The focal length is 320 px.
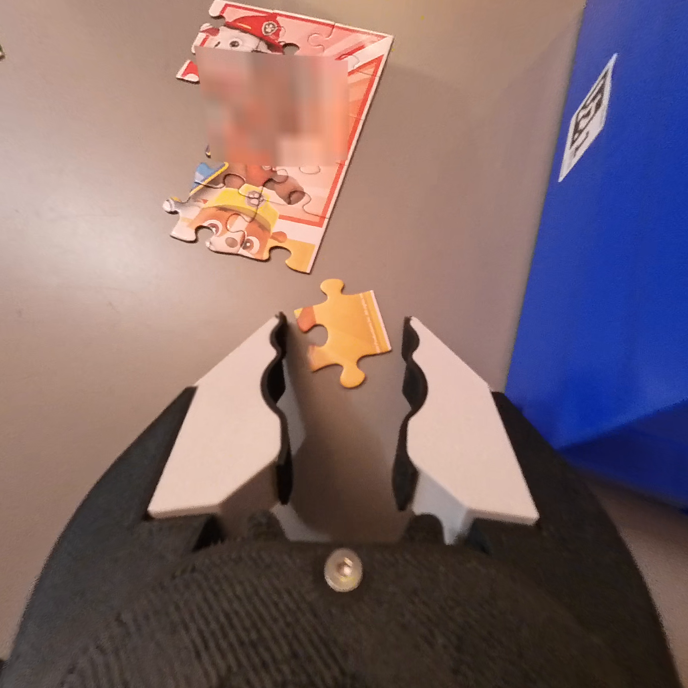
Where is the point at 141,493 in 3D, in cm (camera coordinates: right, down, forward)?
(-4.1, 3.0, 6.4)

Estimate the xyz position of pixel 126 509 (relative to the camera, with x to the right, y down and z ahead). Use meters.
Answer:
(-0.042, 0.032, 0.061)

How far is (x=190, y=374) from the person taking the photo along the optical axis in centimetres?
15.1

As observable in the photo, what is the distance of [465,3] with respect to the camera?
206mm

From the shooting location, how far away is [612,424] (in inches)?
2.65

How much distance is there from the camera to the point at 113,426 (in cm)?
14.6

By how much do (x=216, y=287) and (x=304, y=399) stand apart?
73 mm

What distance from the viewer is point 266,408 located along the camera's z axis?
8.5cm

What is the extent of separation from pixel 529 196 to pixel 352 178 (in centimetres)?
9.5

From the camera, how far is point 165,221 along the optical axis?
172mm

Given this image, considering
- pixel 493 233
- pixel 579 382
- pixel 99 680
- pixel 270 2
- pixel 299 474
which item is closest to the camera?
pixel 99 680

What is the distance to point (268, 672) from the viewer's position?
0.131ft

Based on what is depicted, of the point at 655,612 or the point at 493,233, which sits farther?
the point at 493,233

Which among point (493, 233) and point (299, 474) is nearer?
point (299, 474)

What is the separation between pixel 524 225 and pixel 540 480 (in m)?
0.145

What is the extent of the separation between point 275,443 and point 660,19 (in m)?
0.169

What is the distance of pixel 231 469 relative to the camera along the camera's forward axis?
0.069 meters

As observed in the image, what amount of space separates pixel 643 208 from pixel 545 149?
0.426 feet

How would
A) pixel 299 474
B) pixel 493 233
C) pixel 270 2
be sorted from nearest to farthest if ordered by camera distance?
pixel 299 474 → pixel 493 233 → pixel 270 2

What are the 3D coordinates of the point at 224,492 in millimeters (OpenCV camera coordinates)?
(-24, 30, 64)

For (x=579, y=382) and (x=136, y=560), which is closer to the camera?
(x=136, y=560)

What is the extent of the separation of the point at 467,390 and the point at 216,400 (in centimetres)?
6.9

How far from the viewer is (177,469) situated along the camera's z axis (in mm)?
69
